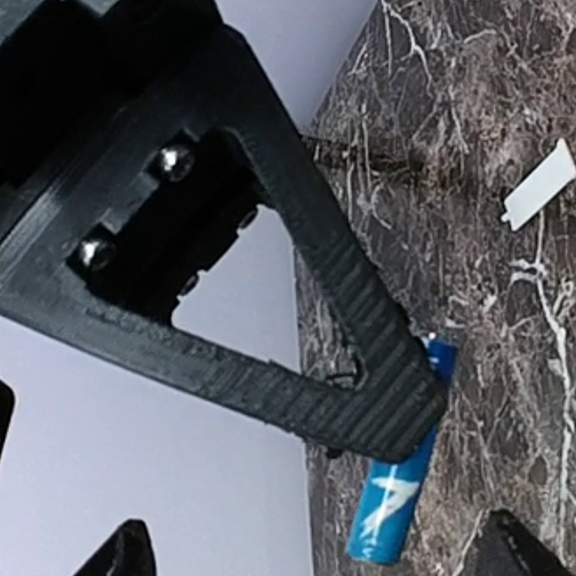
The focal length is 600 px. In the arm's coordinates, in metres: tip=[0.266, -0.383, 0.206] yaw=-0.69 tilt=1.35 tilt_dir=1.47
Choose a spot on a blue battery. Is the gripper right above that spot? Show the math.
Blue battery: at (386, 510)
Going straight down, the gripper lands at: (371, 544)
Error right in the picture ≈ 0.003 m
Error up in the picture ≈ 0.007 m
Picture right, in the arm's axes = (cos(yaw), sin(yaw)) = (cos(-0.69), sin(-0.69)) = (0.771, -0.637)
Picture up, in the arm's axes = (-sin(yaw), cos(yaw)) = (0.637, 0.771)
Move = error right * picture right + error up * picture up = 0.003 * (0.771, -0.637) + 0.007 * (0.637, 0.771) = (0.007, 0.003) m
Target = tip + move = (0.266, -0.383) + (0.007, 0.003) = (0.273, -0.380) m
Distance to move = sqrt(0.007^2 + 0.003^2) = 0.008 m
Lined up (within 0.02 m)? 0.008 < 0.02, so yes
